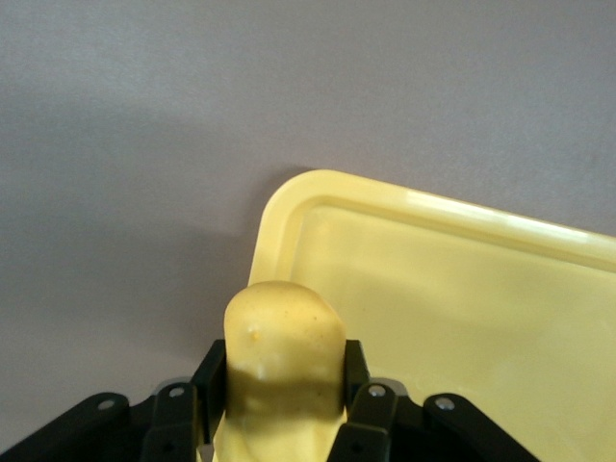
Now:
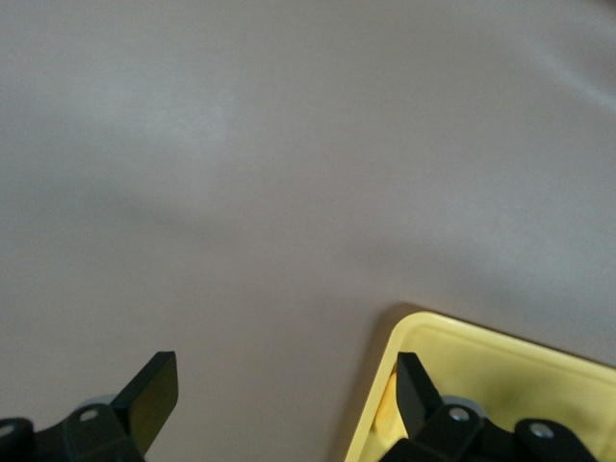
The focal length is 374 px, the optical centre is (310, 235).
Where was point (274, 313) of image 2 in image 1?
[66, 206]
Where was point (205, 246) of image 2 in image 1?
out of view
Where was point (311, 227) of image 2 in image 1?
[100, 37]
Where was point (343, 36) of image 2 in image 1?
out of view
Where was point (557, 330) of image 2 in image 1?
[563, 199]
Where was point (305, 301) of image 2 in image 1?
[114, 181]
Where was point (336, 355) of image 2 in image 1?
[182, 273]
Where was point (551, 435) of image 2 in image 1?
on the gripper
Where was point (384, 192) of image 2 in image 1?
out of view
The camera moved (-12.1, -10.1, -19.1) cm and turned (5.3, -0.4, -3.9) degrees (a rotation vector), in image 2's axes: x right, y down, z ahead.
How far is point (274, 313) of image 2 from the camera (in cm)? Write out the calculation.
Match in image 1: (66, 206)
Lens distortion: small
Without the rotation = (66, 206) rotated by (-5.3, 0.4, 3.9) degrees = (72, 224)
Parallax in x = 72 − 274 = -202 px
Pixels from centre = 72 − 310 = -238 px
Depth = (focal length × move right − pixels from centre × move ahead) ÷ parallax = (374 × (-12.1) − (-238) × (-19.1)) ÷ (-202) = (-4525.4 − 4545.8) ÷ (-202) = -9071.2 ÷ (-202) = 44.9 cm
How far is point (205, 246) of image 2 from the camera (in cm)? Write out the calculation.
Match in image 1: out of view, so can't triangulate
Estimated depth ≈ 44.2 cm
